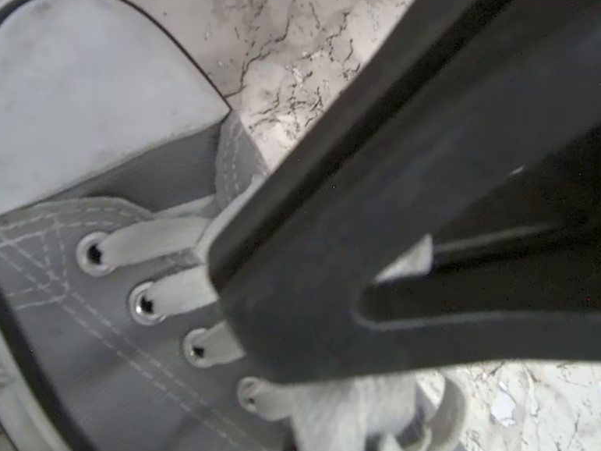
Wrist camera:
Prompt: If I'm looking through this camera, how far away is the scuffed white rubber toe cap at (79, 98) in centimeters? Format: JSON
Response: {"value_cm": 12.6}

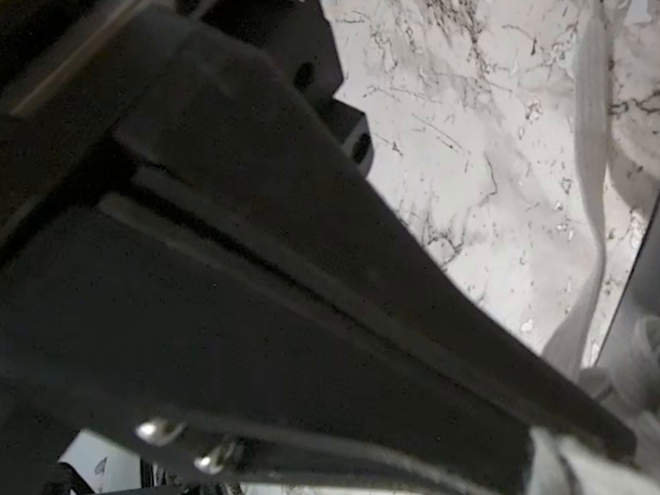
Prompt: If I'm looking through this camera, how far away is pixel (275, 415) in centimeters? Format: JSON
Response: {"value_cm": 8.8}

